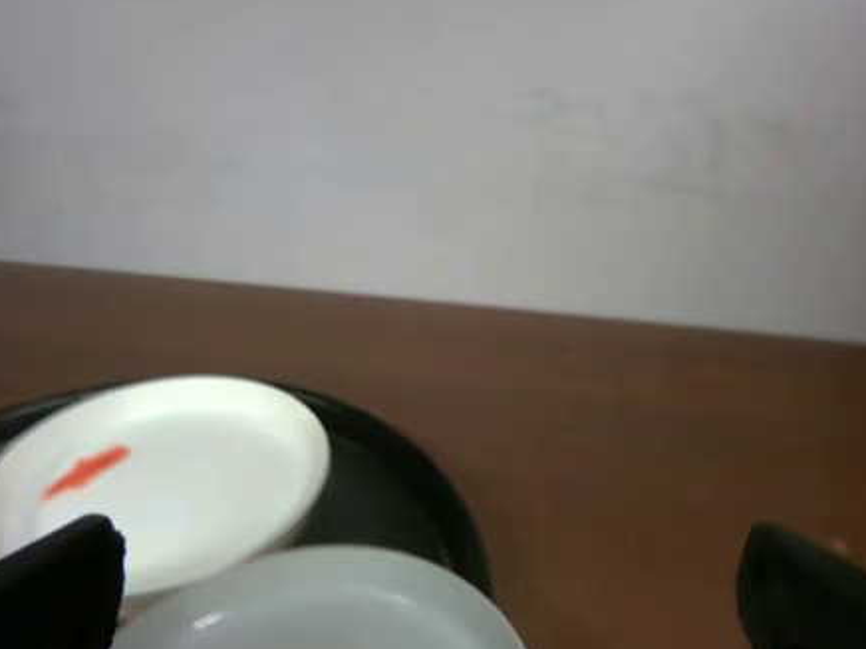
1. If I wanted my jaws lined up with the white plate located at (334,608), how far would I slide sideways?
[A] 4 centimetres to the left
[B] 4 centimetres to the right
A
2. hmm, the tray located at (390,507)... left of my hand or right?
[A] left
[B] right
A
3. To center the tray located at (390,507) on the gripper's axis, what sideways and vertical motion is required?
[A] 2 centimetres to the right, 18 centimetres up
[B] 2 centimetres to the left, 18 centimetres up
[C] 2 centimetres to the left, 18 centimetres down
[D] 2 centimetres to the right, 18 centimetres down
C
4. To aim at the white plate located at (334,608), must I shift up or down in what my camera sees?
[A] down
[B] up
A
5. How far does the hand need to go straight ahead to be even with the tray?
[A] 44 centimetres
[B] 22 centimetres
B
